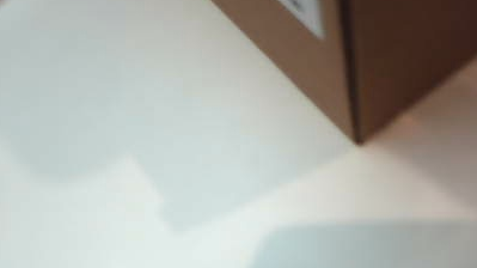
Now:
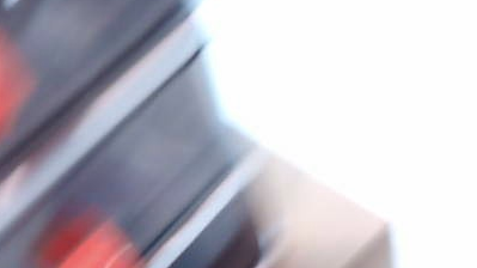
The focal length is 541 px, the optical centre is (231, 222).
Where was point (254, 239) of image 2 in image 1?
out of view
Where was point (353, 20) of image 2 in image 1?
out of view
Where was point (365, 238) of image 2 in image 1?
out of view
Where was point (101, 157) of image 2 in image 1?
out of view
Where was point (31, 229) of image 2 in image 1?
out of view
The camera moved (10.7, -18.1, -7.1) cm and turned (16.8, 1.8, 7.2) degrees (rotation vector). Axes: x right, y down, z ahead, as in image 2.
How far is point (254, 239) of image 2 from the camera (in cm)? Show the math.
Match in image 1: out of view, so can't triangulate
Depth by eye ≈ 20.2 cm
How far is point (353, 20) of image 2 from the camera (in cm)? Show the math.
Match in image 1: out of view, so can't triangulate
Depth by eye ≈ 44.7 cm
